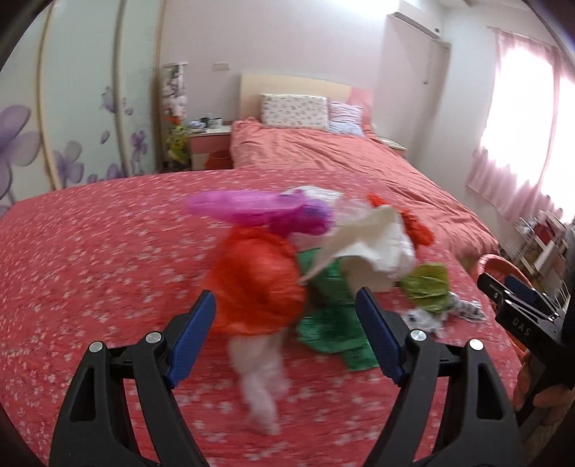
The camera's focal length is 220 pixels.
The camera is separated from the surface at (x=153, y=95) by 159.5 cm.
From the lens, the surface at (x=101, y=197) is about 33.9 cm away.
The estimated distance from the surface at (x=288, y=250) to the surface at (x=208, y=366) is 13.1 cm.
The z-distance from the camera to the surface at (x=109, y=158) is 108.5 cm.
